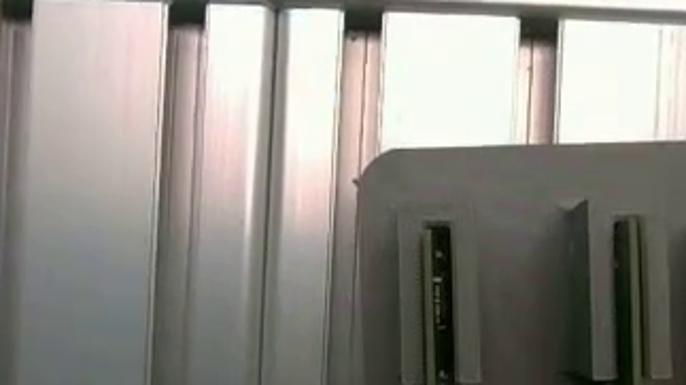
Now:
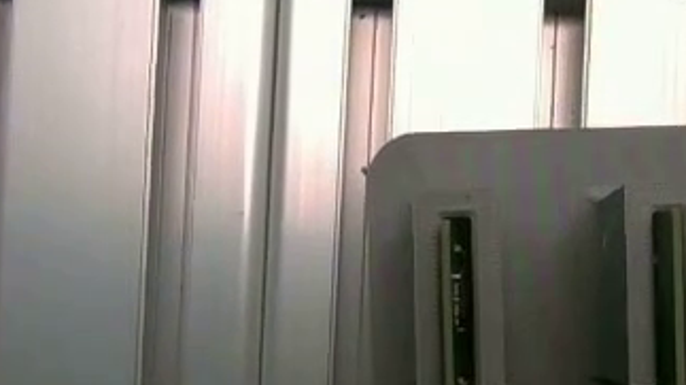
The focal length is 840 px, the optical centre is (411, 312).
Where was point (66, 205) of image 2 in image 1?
[82, 213]
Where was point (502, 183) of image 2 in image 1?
[480, 195]
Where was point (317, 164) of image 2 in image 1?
[312, 176]
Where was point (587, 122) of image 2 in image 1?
[559, 138]
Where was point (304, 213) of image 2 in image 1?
[300, 222]
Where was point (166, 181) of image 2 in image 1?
[174, 192]
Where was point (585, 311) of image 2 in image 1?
[555, 311]
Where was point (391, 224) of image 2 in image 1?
[380, 231]
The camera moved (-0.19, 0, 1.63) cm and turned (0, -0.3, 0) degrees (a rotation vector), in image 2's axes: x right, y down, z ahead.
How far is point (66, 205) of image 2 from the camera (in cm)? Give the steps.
Same point in image 1: (82, 213)
Lens distortion: small
Without the rotation = (82, 213) rotated by (0, 0.3, 0) degrees = (87, 213)
Shift in x = 87 − 66 = 21 px
Pixels from centre = 87 − 411 = -324 px
Depth = (focal length × move right − pixels from centre × move ahead) ÷ shift = (840 × (-0.19) − (-324) × 1.63) ÷ 21 = (-159.6 − (-528.12)) ÷ 21 = 368.52 ÷ 21 = 17.5 cm
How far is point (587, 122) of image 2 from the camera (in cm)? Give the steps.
Same point in image 1: (559, 138)
Lens distortion: small
Without the rotation = (559, 138) rotated by (0, 0.3, 0) degrees = (564, 138)
Shift in x = 564 − 587 = -23 px
Pixels from centre = 564 − 411 = 153 px
Depth = (focal length × move right − pixels from centre × move ahead) ÷ shift = (840 × (-0.19) − 153 × 1.63) ÷ (-23) = (-159.6 − 249.39) ÷ (-23) = -408.99 ÷ (-23) = 17.8 cm
